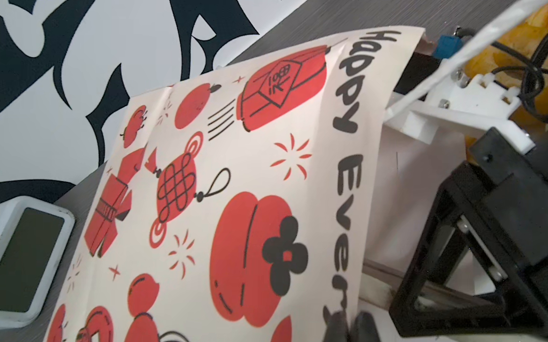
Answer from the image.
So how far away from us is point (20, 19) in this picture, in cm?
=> 44.9 centimetres
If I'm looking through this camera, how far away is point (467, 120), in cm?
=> 12.8 centimetres
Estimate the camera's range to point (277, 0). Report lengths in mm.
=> 515 millimetres
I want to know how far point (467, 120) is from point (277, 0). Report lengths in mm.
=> 462 millimetres
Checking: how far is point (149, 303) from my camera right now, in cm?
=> 18.8 centimetres
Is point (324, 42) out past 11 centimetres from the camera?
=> yes
